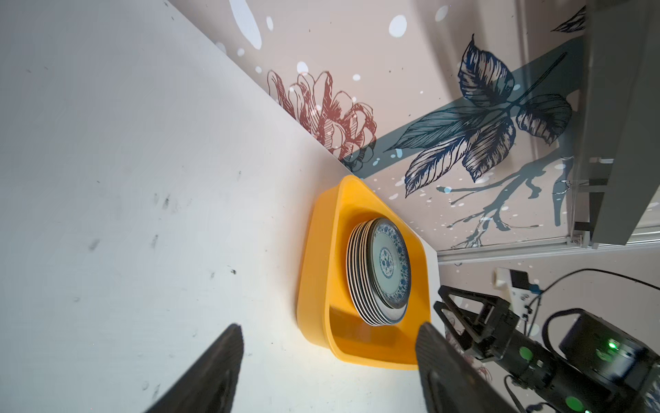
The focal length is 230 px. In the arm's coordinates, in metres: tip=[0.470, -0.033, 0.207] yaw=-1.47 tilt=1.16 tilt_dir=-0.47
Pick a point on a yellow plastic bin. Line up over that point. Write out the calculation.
Yellow plastic bin: pixel (331, 220)
Spot straight below the gripper: (158, 324)
Error right in the image ≈ 0.159 m
Error up in the image ≈ 0.117 m
Image right, in the arm's axes = (cos(yaw), sin(yaw)) = (cos(-1.47), sin(-1.47)) = (0.101, -0.995)
Image up, in the arm's axes = (-sin(yaw), cos(yaw)) = (0.995, 0.101)
Move = error right × image right + error up × image up = 0.159 × (0.101, -0.995) + 0.117 × (0.995, 0.101) = (0.132, -0.146) m
New position = tip + move = (0.470, -0.033) + (0.132, -0.146) = (0.602, -0.179) m
Length of the move = √(0.132² + (-0.146)²) = 0.197 m
Already lined up (within 0.02 m)? 0.197 ≥ 0.02, so no
